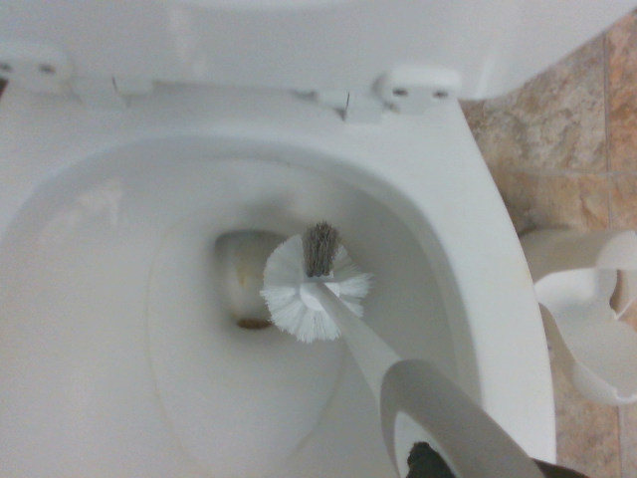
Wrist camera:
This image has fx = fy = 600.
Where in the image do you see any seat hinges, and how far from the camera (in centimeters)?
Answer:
(x=413, y=85), 27.9 cm
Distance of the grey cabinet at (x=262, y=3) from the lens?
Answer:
There isn't a grey cabinet in this view.
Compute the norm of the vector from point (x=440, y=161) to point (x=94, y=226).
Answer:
around 23.2 cm
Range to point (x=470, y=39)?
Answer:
around 25.4 cm
